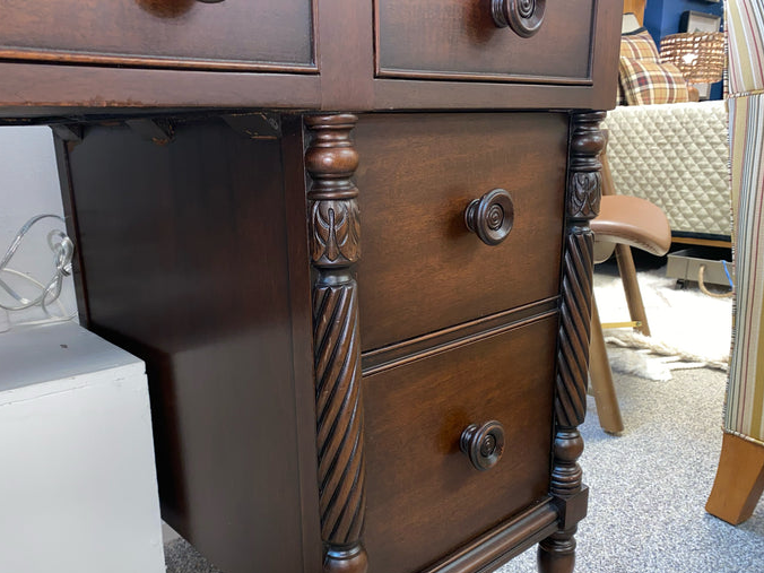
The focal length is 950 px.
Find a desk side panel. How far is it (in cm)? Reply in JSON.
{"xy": [208, 335], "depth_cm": 96.8}
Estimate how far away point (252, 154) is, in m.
0.848
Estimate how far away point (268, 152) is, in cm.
83.2
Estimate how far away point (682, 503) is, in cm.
159.1
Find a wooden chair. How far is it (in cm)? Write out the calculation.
Position in the image: (619, 241)
Edge pixels: (604, 428), (606, 135)
Apparent size = √((606 − 604)² + (428 − 135)²) = 293 px
Actual size ≈ 58.0 cm
Distance from the camera = focal length × actual size ÷ apparent size = 950 × 58.0 ÷ 293 = 188.1 cm
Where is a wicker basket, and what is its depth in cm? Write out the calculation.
Position in the image: (695, 54)
Edge pixels: (660, 43), (725, 64)
Apparent size = √((725 − 660)² + (64 − 43)²) = 68 px
Actual size ≈ 34.7 cm
Distance from the camera = focal length × actual size ÷ apparent size = 950 × 34.7 ÷ 68 = 484.8 cm
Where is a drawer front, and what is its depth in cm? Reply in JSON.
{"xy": [434, 457], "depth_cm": 96.6}
